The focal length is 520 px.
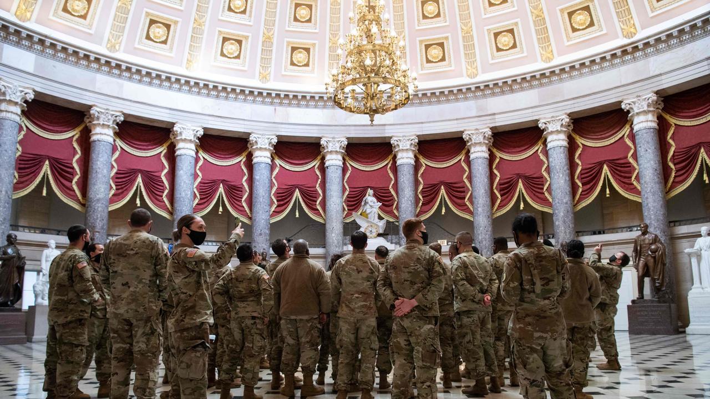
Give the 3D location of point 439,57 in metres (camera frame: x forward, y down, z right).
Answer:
(18.70, -5.10, 3.05)

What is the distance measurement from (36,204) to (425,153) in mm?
13310

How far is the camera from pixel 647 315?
12.9m

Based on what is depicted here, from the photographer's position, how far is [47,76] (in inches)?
572

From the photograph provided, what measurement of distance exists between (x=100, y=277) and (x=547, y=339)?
399 centimetres

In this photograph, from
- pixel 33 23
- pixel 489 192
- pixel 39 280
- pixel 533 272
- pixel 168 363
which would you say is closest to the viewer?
pixel 533 272

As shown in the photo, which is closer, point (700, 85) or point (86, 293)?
point (86, 293)

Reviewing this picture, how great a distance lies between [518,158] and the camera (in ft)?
57.8

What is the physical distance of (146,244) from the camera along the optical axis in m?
4.77

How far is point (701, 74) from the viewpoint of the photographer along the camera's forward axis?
548 inches

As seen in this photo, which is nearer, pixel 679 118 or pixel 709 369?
pixel 709 369

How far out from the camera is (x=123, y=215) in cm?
1897

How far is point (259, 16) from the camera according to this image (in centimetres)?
1820

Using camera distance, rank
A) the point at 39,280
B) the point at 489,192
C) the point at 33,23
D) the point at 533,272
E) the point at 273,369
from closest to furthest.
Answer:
the point at 533,272, the point at 273,369, the point at 39,280, the point at 33,23, the point at 489,192

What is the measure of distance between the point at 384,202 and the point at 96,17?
1087 cm

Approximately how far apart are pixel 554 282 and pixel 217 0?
1672 centimetres

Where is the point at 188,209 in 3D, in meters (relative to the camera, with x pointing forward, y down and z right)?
(16.44, 0.32, -5.27)

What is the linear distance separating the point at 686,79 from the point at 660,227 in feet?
13.5

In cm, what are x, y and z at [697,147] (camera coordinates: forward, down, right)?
(1441, -145, 950)

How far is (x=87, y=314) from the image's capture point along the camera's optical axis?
210 inches

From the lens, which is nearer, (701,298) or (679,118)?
(701,298)

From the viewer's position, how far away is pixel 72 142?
607 inches

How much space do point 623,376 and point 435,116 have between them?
499 inches
